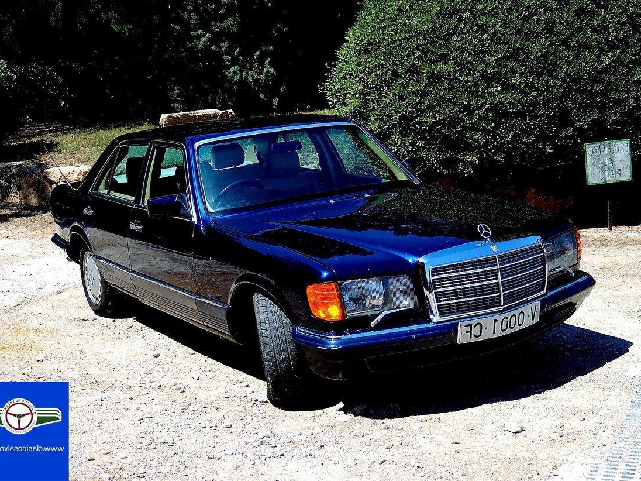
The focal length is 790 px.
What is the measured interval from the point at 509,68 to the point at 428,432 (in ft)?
18.0

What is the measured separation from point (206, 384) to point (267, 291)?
1.18m

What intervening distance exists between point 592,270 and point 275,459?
15.0 ft

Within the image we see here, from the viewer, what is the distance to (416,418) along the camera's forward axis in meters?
4.47

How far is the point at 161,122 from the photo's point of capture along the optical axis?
16.1 m

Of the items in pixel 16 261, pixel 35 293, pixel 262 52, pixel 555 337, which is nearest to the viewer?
pixel 555 337

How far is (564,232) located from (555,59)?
14.1ft

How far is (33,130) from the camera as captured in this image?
22.4m

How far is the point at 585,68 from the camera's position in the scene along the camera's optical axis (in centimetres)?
865

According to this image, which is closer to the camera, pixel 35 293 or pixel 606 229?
pixel 35 293

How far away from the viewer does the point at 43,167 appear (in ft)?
45.6

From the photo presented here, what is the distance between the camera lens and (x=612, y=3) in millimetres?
8742

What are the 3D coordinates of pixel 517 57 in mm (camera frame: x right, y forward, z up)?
(2178, 8687, 2017)

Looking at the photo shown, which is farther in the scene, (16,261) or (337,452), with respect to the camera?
(16,261)

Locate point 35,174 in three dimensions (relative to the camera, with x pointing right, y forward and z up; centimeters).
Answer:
(-481, 1330, 112)

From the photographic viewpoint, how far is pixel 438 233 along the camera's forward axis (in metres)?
4.48

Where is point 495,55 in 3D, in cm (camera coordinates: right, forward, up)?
(192, 868, 204)

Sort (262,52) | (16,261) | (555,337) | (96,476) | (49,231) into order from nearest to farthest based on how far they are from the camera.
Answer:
(96,476)
(555,337)
(16,261)
(49,231)
(262,52)

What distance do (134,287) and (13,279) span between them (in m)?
3.01

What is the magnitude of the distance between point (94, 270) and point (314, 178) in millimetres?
2578

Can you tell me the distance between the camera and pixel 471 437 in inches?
164

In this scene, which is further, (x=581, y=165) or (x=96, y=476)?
(x=581, y=165)

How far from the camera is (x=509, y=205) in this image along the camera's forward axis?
17.3 ft
